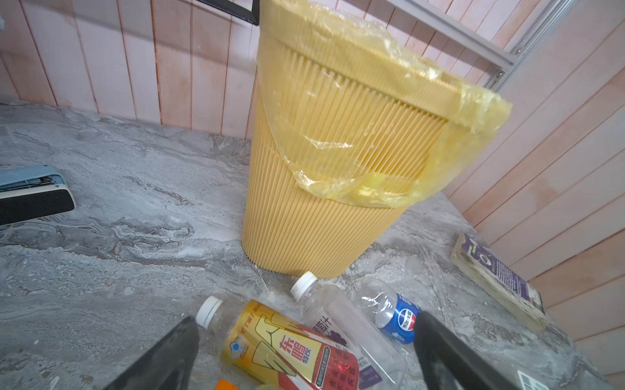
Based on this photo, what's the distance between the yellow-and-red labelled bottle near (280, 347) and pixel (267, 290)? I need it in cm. ~11.0cm
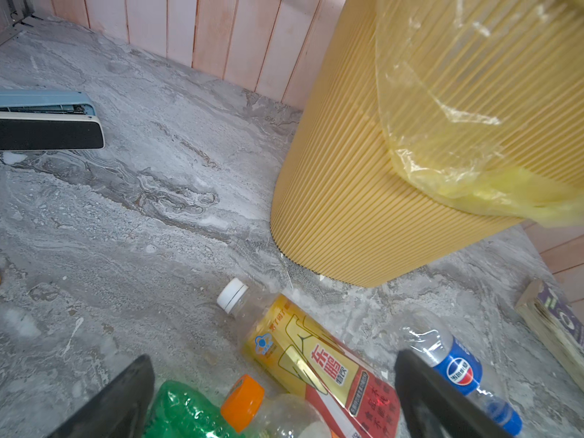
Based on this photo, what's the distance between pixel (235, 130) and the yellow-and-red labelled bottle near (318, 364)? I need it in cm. ~36.2cm
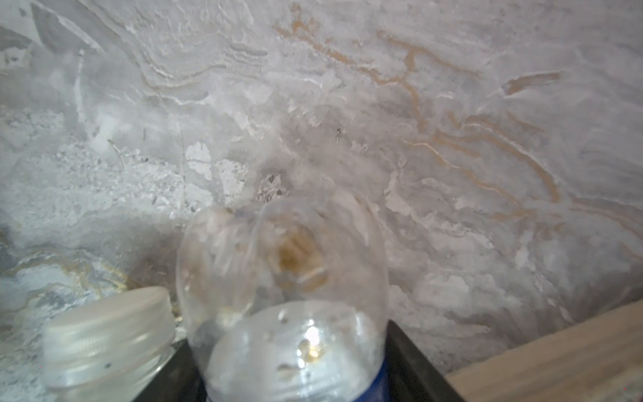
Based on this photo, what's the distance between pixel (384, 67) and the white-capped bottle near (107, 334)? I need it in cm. ~14.2cm
